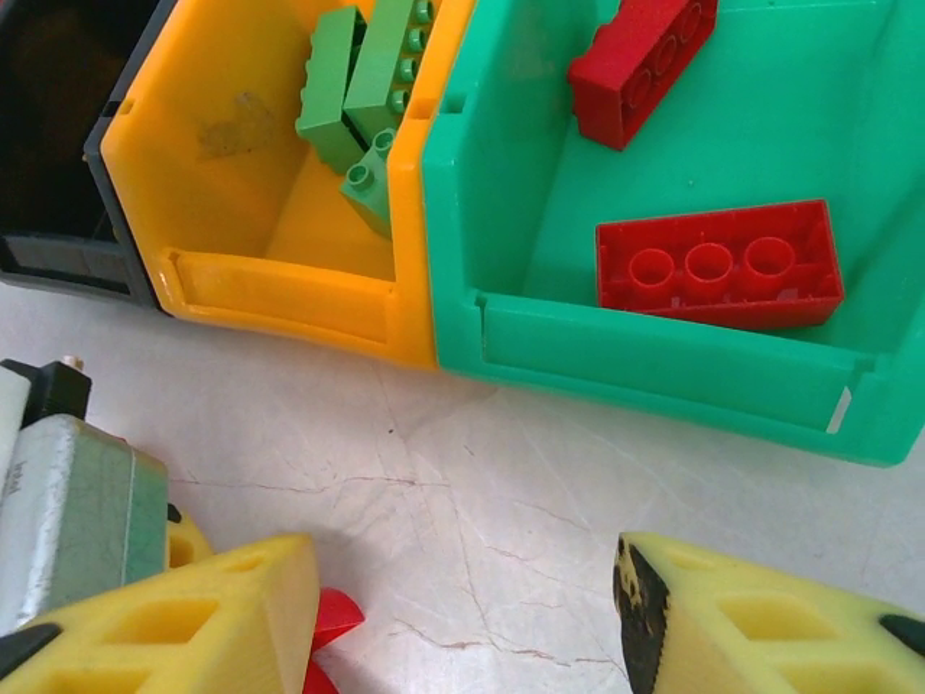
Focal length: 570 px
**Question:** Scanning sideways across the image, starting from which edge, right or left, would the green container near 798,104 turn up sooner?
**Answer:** right

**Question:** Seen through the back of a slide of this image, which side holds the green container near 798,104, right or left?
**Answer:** left

